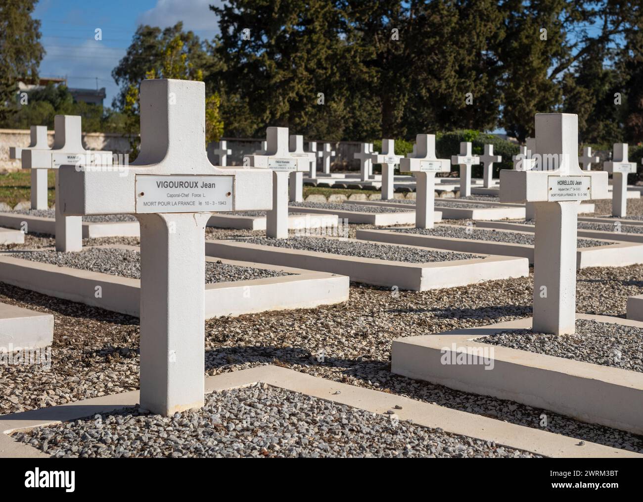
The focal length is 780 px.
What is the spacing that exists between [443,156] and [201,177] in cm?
3295

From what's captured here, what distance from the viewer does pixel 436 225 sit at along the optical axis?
16.2 meters

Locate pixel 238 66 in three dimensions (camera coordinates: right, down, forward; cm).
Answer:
(-388, -862, 3669)

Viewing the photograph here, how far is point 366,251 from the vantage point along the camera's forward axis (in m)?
11.4

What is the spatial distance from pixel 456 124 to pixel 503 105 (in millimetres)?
2631

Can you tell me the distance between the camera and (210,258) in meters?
10.4

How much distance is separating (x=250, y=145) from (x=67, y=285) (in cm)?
3337

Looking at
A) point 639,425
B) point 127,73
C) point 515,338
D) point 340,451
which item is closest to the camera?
point 340,451

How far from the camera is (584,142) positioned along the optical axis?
5369 cm

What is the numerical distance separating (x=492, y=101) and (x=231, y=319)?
34.8 m

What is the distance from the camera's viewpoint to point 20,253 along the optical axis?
10.9 meters

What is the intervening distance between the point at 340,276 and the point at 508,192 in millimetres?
3399

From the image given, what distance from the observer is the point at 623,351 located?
606 centimetres

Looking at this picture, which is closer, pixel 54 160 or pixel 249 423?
pixel 249 423

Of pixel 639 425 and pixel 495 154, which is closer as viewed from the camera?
pixel 639 425

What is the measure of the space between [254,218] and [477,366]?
408 inches

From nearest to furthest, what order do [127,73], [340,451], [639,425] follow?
[340,451]
[639,425]
[127,73]

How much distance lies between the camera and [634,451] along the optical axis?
4.64 m

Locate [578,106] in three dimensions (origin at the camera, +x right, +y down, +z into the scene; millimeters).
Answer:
(14679, -8249, 44688)

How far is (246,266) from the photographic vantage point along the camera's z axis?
9820 mm

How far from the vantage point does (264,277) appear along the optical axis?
8992 mm

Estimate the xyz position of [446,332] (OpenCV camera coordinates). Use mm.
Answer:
(1045, 680, 6555)

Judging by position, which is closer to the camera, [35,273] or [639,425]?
[639,425]
